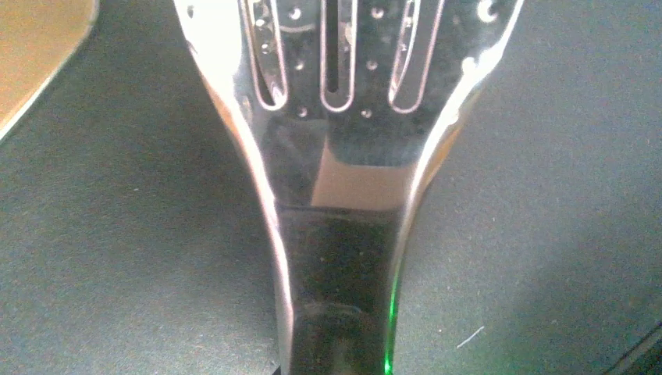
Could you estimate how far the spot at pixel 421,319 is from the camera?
Roughly 4.6in
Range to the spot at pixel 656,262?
Roughly 5.2in
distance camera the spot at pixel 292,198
Roughly 3.4in
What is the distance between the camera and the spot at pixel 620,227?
Roughly 4.9in
